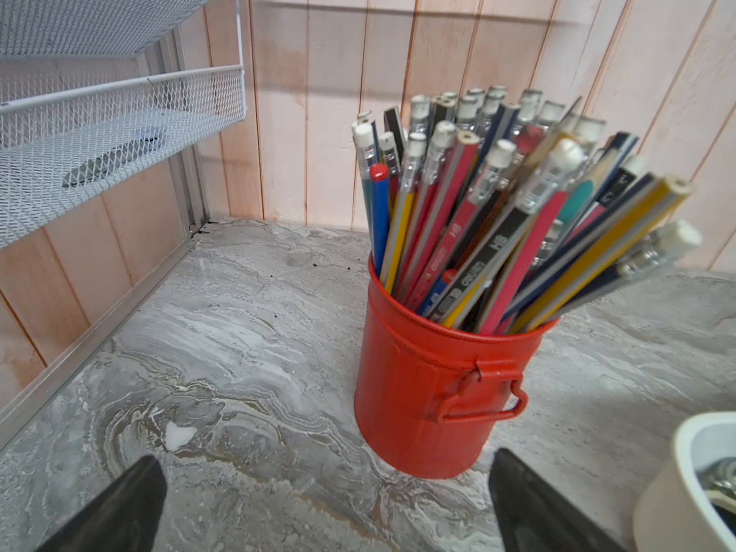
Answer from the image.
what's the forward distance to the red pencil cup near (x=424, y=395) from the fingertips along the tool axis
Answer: 5.7 cm
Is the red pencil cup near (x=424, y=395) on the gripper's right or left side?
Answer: right
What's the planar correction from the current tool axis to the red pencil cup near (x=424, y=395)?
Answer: 4.8 cm right and 3.1 cm down
